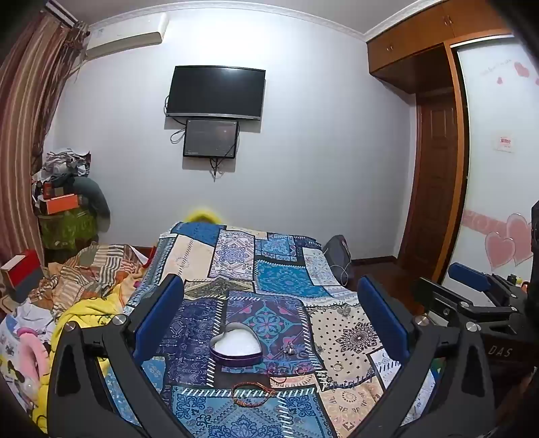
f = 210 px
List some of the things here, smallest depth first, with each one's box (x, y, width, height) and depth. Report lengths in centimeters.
heart-shaped box: [209, 322, 54, 45], 30.6 cm
small silver jewelry: [283, 342, 13, 13], 36.8 cm
black flat-screen television: [166, 66, 99, 54], 129.6 cm
small black monitor: [183, 119, 56, 39], 140.4 cm
gray backpack: [323, 235, 30, 51], 171.6 cm

